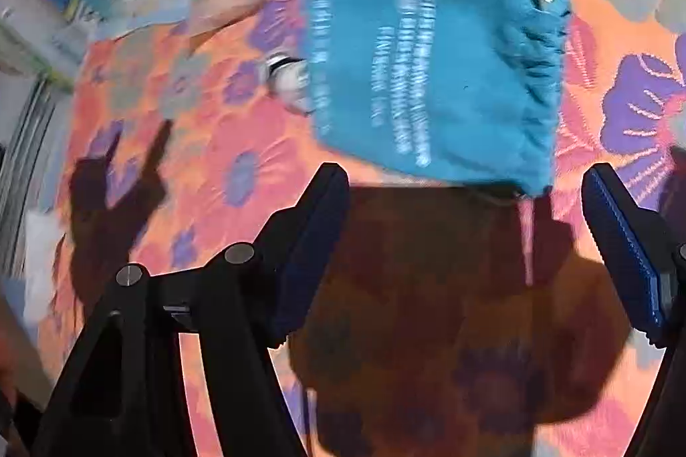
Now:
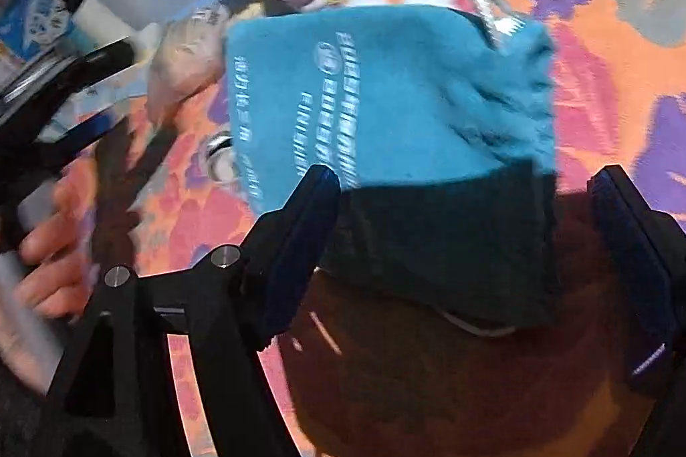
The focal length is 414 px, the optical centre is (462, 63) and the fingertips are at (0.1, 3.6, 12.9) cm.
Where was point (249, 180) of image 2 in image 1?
[318, 93]
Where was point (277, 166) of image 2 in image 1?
[353, 81]
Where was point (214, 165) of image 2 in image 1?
[276, 78]
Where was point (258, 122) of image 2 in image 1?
[338, 47]
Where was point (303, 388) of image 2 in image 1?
[351, 254]
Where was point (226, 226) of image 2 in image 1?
[273, 135]
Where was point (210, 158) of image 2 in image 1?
[273, 72]
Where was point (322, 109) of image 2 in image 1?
[399, 40]
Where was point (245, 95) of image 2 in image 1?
[326, 26]
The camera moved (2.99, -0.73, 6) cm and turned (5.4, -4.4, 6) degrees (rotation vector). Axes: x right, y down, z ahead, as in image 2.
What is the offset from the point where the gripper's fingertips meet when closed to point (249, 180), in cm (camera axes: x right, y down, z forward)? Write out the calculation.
In image 1: (318, 93)
Lens distortion: too large to triangulate
Depth by eye ~ 13.2 cm
Right of the camera ~ -7.8 cm
Down from the camera ~ 4.3 cm
Offset = (right, down, depth) - fingertips = (-7.8, 4.3, 13.2) - (0.1, 3.6, 12.9) = (-7.9, 0.7, 0.3) cm
If I closed now, would that point be between the fingertips? no
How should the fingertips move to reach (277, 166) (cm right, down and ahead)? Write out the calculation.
In image 1: (353, 81)
Lens distortion: too large to triangulate
Depth by eye ~ 12.3 cm
Right of the camera ~ -6.1 cm
Down from the camera ~ 3.4 cm
Offset = (right, down, depth) - fingertips = (-6.1, 3.4, 12.3) - (0.1, 3.6, 12.9) = (-6.2, -0.2, -0.6) cm
If I closed now, would that point be between the fingertips? no
